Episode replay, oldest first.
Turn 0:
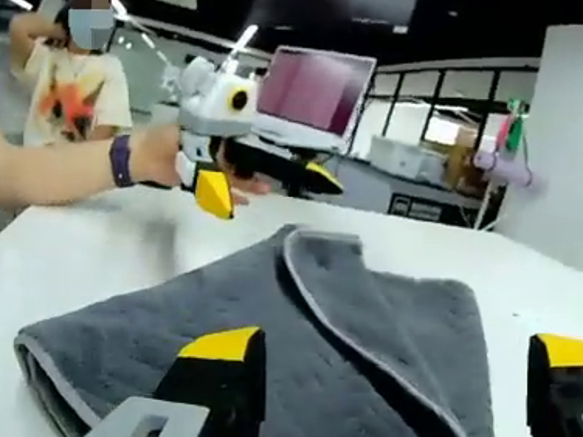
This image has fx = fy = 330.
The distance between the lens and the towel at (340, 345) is 211 mm.
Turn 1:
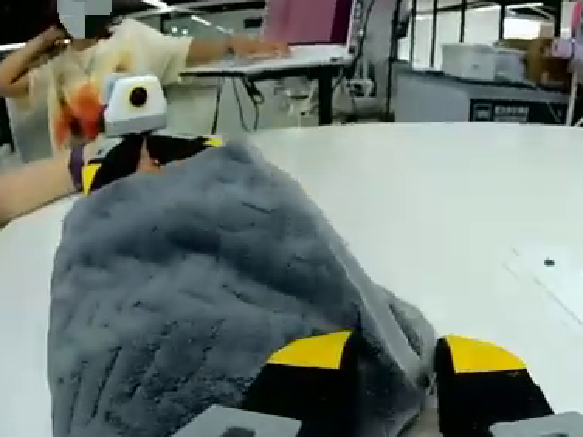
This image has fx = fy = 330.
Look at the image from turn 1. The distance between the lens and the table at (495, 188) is 309 mm.
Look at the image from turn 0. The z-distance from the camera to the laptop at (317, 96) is 847 mm.
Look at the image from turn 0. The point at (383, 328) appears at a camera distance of 227 mm.
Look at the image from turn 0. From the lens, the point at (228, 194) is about 248 mm away.
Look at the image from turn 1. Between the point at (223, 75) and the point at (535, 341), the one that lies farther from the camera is the point at (223, 75).
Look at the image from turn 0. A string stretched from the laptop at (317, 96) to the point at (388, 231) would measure 427 mm.
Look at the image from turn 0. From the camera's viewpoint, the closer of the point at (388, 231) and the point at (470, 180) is the point at (388, 231).
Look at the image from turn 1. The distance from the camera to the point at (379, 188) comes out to 336 mm.
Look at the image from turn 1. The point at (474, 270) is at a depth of 198 mm.
